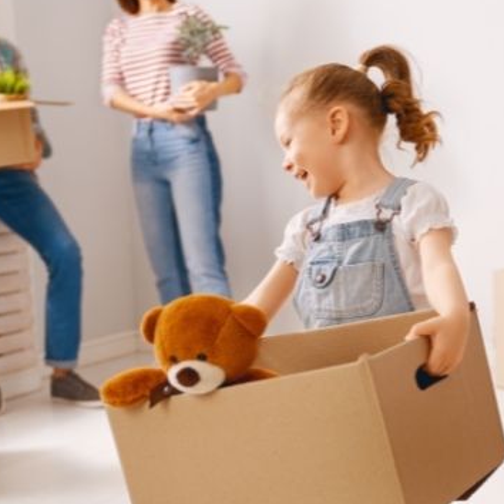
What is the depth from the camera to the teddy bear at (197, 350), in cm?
127.9
